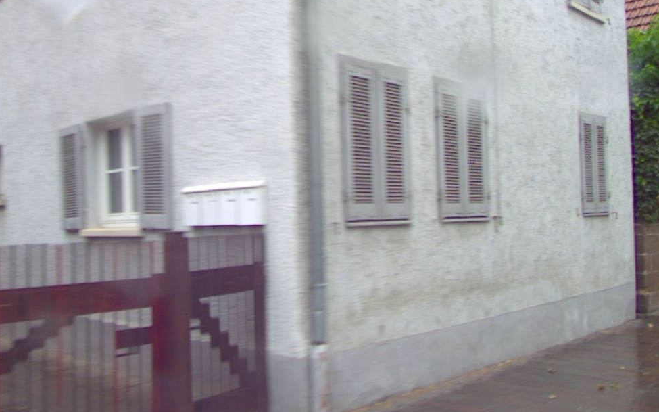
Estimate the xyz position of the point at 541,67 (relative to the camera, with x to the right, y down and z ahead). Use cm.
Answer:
(228, -147, 799)

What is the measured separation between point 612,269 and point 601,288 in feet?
1.75

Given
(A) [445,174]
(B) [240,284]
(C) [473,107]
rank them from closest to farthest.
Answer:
(B) [240,284] → (A) [445,174] → (C) [473,107]

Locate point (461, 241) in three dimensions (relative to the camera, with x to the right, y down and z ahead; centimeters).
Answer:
(118, 31, 650)

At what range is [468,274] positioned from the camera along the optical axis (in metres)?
6.59

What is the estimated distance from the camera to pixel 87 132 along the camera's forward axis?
22.1 ft

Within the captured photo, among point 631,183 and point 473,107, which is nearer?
point 473,107

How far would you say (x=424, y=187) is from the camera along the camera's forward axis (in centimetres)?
602

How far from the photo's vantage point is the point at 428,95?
613 cm

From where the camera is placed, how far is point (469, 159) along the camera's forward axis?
665cm

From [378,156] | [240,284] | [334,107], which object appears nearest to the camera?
[240,284]

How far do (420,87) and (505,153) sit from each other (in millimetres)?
1591

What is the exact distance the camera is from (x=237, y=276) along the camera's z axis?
15.3 feet

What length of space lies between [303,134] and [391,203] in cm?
114

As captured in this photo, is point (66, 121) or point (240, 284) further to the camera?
point (66, 121)

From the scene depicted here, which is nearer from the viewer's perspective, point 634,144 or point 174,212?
point 174,212

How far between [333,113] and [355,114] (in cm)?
26

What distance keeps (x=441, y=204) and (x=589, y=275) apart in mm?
3436

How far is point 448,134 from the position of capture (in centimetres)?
638

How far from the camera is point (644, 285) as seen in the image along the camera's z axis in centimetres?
1100

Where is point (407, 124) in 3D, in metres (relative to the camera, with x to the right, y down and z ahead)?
(0.63, -0.66, 5.87)

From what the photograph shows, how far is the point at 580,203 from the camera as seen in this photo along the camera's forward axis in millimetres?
8726

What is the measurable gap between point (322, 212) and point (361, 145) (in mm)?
830
